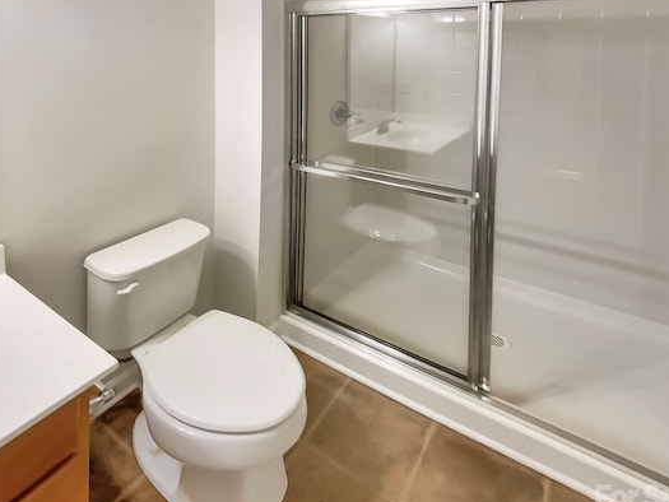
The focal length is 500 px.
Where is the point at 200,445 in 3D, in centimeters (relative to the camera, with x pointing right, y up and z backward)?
(-33, -48, -121)

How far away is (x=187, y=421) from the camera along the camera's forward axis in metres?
1.21

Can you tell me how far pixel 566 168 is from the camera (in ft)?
7.28

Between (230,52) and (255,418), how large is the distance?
4.27 ft

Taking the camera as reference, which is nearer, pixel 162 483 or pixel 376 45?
pixel 162 483

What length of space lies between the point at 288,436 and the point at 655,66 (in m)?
1.91

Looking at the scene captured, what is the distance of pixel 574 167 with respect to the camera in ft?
7.22

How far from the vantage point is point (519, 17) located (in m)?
2.12

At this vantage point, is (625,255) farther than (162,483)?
Yes

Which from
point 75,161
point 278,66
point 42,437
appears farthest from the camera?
point 278,66

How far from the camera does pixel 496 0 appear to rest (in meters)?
1.44

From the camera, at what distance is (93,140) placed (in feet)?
4.97

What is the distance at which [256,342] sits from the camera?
149 centimetres

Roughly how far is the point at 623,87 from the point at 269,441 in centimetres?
190

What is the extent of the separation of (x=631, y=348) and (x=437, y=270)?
836 millimetres

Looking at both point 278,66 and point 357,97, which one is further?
point 357,97

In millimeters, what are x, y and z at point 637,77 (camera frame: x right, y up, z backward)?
(1181, 678, -1978)

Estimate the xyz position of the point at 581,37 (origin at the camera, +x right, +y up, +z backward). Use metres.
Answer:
(1.00, 0.86, -2.05)

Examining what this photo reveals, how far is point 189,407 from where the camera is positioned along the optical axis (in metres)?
1.23

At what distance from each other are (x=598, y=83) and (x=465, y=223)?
857 mm

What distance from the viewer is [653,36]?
6.28ft

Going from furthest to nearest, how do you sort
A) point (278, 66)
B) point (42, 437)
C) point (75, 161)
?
point (278, 66)
point (75, 161)
point (42, 437)

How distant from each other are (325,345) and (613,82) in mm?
1579
